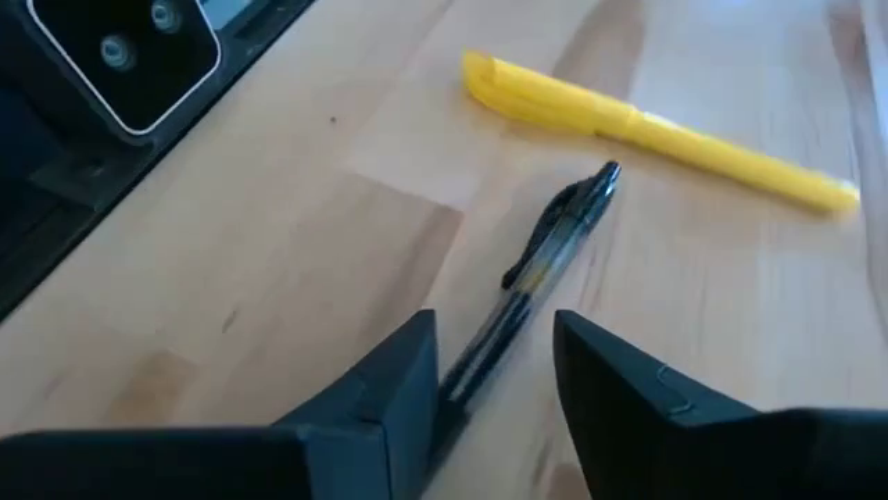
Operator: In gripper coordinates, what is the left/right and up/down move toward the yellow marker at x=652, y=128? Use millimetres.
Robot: You'd move 56 millimeters right and 41 millimeters up.
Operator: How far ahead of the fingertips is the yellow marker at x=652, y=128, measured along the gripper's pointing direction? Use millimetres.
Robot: About 58 millimeters along the axis.
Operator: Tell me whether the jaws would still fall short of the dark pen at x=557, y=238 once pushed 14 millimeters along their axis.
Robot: yes
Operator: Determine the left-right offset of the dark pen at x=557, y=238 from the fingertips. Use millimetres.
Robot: Just about 19 millimeters right.
